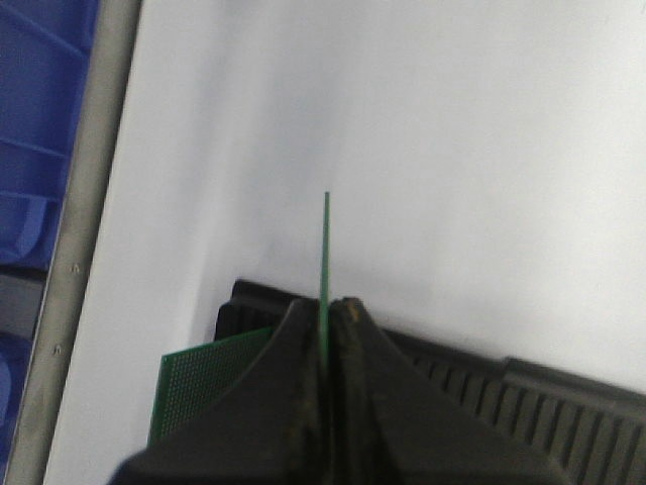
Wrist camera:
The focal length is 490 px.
need distance the surface at (353,440) to the surface at (505,63)
Measure in meters. A rough figure will do. Reply in plain English.
=> Somewhere around 0.27 metres.
Give me the depth of the surface at (445,438). Measure in meters. A rough figure will do. Reply in plain English.
=> 0.06 metres.
Could you figure out which of the surface at (612,136) and the surface at (353,440) is farther away? Reply in plain English.
=> The surface at (612,136) is the farther one.
How far is the surface at (258,419) located from the surface at (537,317)? Measure in meters. A rough figure will do. Reply in plain English.
=> It's about 0.26 metres.
Say how far the surface at (612,136) is from the surface at (445,438). Measure in meters. A rough figure will do. Reply in plain English.
=> Straight line: 0.27 metres.
